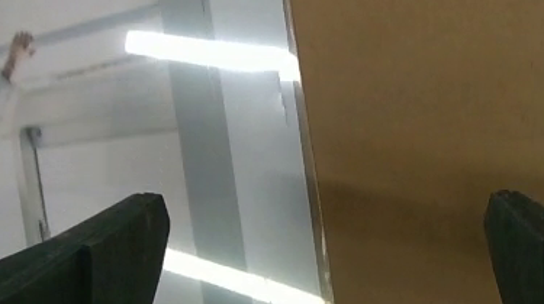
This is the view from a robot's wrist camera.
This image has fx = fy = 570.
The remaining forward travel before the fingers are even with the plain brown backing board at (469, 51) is 5.6 centimeters.
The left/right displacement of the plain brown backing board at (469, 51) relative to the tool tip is 4.5 centimeters to the right.
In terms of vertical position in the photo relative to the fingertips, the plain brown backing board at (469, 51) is further up.
